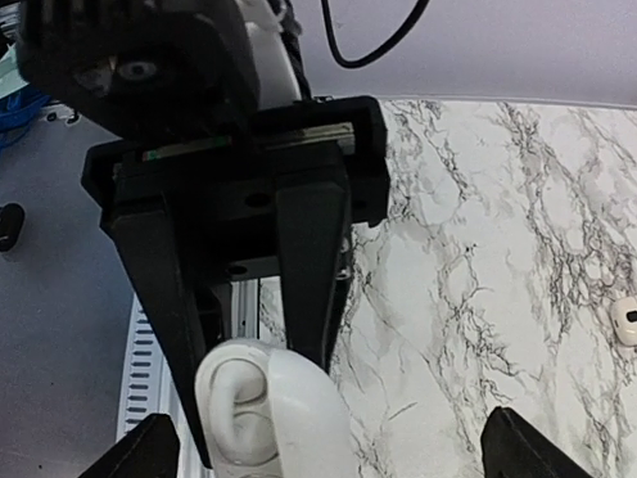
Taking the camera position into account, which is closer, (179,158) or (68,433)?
(179,158)

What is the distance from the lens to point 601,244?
45.0cm

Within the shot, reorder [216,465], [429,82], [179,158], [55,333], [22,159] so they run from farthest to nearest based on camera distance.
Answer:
[429,82], [22,159], [55,333], [179,158], [216,465]

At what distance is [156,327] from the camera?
0.378 ft

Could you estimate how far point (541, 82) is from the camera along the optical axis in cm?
63.7

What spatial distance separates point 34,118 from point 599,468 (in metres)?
0.85

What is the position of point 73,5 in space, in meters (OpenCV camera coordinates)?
(-0.034, -0.031, 0.049)

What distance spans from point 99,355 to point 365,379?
251 millimetres

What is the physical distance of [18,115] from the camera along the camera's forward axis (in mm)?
550

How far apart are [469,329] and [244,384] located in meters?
0.34

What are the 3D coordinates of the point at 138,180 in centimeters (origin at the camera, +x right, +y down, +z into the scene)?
(-5.4, -1.7, 12.4)

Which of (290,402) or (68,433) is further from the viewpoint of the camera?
(68,433)

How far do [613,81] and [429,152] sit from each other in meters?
0.43

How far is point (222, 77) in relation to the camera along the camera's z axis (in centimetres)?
7.4

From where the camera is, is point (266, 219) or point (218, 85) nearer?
point (218, 85)

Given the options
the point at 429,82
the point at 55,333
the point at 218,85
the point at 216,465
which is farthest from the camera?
the point at 429,82

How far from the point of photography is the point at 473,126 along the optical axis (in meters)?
0.56

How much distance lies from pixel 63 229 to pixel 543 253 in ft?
1.80

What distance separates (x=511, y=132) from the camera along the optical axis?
0.55 metres

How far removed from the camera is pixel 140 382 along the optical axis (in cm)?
36.8

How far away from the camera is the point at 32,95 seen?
1.921ft

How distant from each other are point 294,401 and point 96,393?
357 millimetres

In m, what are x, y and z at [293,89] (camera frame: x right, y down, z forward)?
(-0.008, -0.045, 0.130)
